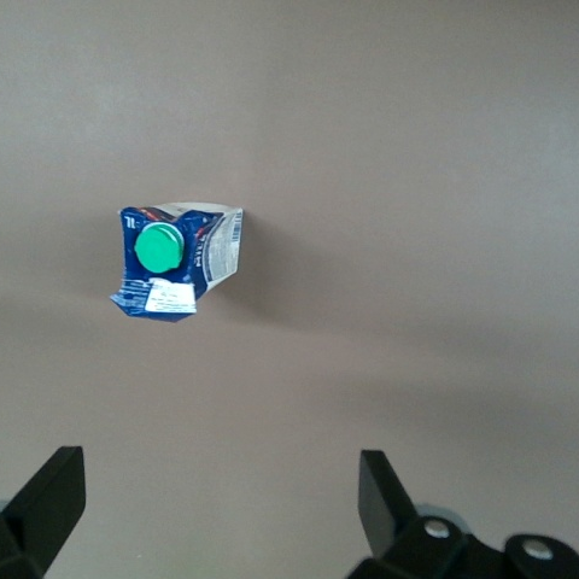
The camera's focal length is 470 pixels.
camera to the green cap distance pls
Answer in centimetres. Round it. Just the number.
=> 32
Teleop here, how wide is the green cap so I can set the jaws (centimetres)? Round it. Just the number.
=> 3
